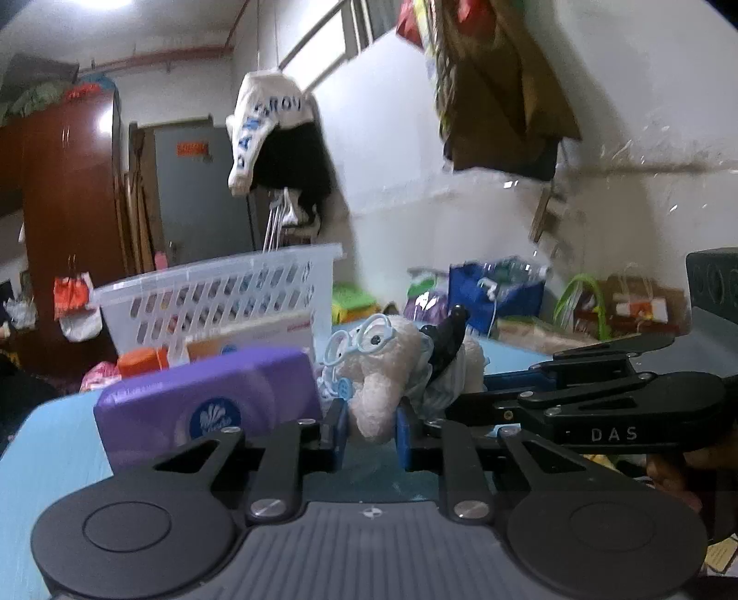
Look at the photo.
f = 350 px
Estimate the distance between the camera and the spot at [334, 187]. Answer in a sentence.
Answer:
As far as I can tell, the spot at [334, 187] is 1489mm from the camera.
Are the camera and the white laundry basket near [222, 296] less than 500mm apart?
Answer:
Yes.
Which is at a greater distance from the camera, the spot at [577, 325] or the spot at [255, 134]? Answer in a sentence.
Answer:
For the spot at [577, 325] versus the spot at [255, 134], the deeper object is the spot at [255, 134].
